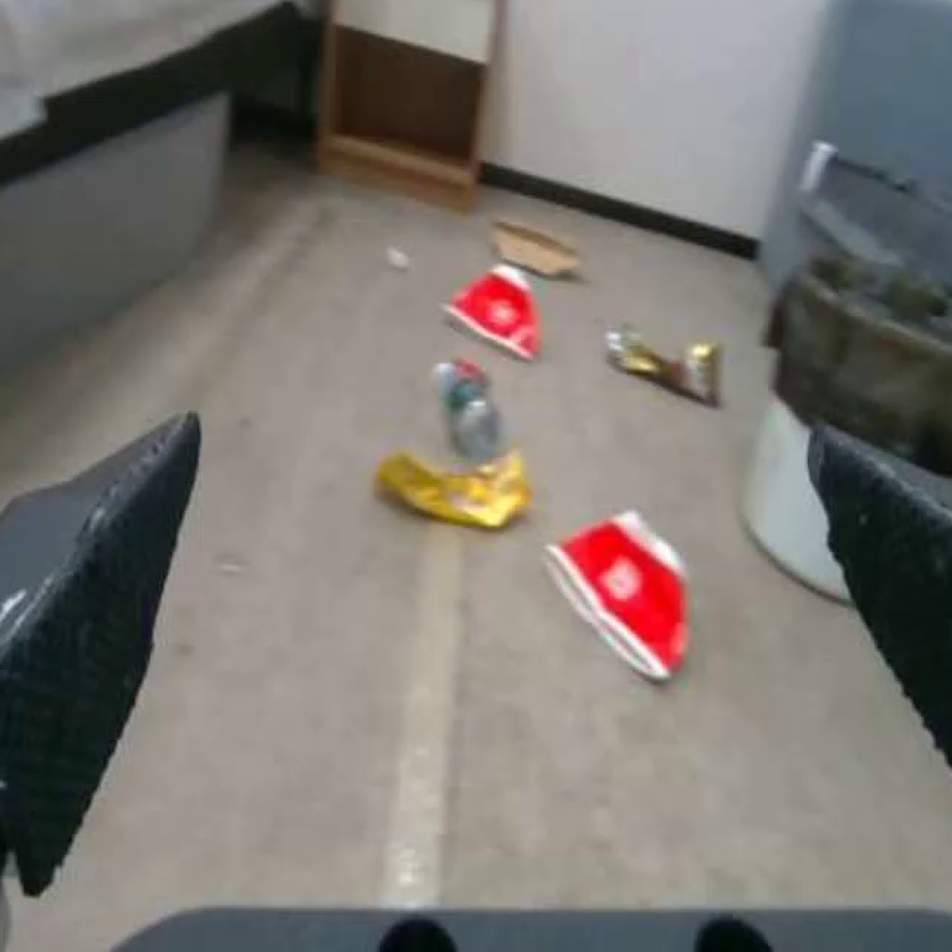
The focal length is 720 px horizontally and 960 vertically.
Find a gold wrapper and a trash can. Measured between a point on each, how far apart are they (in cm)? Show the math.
Gold wrapper: pixel (486, 498), depth ≈ 82.1 cm
Trash can: pixel (893, 361), depth ≈ 73.8 cm
Gap in the image plane ≈ 42.8 cm
Depth gap = 82.1 − 73.8 = 8.3 cm
Distance = √(gap in the image plane² + depth gap²) = √(42.8² + 8.3²) = 43.6 cm
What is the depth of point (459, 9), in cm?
159.0
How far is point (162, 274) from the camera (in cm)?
112.4
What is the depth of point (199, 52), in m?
1.129
